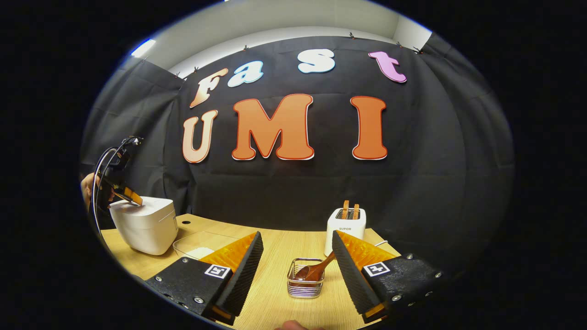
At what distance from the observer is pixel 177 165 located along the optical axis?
0.709m

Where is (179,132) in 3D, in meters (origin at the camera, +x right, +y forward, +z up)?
(-0.742, 0.704, 0.263)

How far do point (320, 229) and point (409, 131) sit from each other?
670mm

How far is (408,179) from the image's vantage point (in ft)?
1.709

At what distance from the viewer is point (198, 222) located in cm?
68.6

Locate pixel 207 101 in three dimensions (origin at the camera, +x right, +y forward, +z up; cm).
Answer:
(-50.4, 64.4, 43.9)

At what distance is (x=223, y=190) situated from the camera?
667 millimetres

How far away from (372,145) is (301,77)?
1.559 ft

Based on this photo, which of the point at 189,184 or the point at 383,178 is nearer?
the point at 383,178

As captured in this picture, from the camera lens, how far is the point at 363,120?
0.534 meters

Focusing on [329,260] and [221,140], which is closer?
[329,260]

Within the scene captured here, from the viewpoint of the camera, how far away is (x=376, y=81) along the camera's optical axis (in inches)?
20.07

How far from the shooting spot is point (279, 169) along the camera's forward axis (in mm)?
609

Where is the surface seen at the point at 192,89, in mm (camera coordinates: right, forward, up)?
(-702, 674, 613)

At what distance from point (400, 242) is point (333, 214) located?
418 millimetres

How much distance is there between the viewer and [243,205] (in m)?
0.667

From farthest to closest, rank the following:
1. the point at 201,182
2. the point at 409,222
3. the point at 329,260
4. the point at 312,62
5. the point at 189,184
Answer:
the point at 189,184 > the point at 201,182 > the point at 312,62 > the point at 409,222 > the point at 329,260

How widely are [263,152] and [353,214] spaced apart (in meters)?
0.446

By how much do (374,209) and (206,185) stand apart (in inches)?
33.31

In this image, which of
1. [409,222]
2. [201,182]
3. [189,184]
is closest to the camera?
[409,222]

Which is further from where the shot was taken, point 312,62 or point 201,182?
point 201,182

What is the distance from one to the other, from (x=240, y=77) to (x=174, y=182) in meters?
0.836

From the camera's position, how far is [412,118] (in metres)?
0.494
